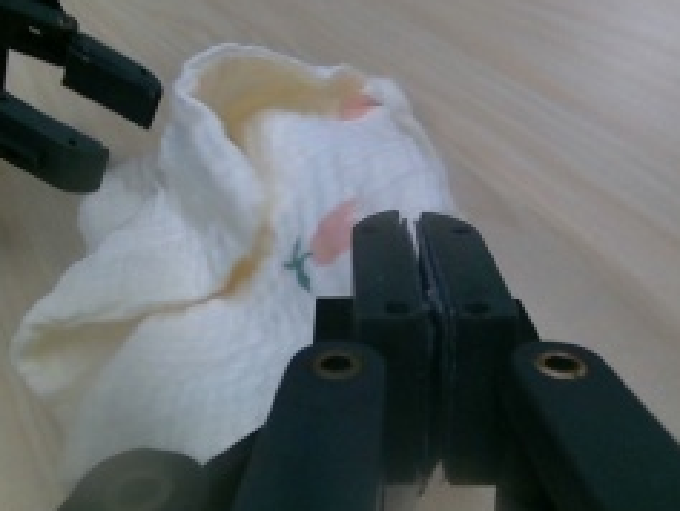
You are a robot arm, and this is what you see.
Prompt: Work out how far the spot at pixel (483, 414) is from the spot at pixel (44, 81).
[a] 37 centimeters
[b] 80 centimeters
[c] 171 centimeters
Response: [a]

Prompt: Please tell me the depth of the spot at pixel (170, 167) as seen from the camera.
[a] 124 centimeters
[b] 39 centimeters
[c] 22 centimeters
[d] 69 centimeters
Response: [c]

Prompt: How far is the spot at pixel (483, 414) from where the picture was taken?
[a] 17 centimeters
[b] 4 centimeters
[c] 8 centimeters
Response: [c]

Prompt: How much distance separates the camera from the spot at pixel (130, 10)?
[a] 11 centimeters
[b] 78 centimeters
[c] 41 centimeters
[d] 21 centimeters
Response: [c]

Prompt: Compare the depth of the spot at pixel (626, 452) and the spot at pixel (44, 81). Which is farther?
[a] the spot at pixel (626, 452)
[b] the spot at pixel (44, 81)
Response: [b]

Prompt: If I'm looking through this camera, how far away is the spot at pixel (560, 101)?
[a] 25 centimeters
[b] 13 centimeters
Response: [a]

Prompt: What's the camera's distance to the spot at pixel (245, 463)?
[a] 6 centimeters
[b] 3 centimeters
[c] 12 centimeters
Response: [a]

